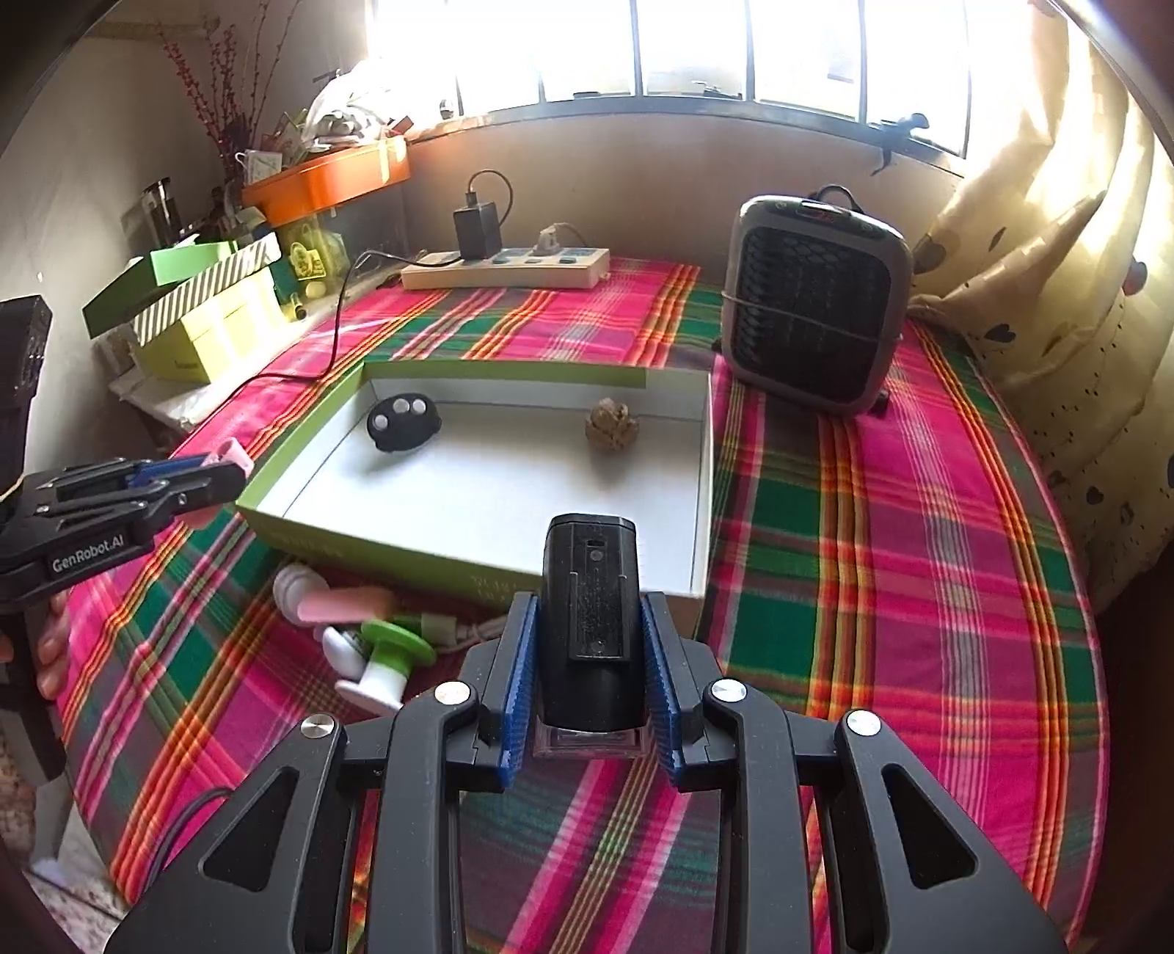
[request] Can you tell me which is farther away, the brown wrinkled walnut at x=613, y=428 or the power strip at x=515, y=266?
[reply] The power strip
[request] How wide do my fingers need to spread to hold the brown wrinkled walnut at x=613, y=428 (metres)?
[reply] 0.027 m
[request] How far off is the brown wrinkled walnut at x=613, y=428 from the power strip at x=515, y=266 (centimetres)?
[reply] 30.9 cm
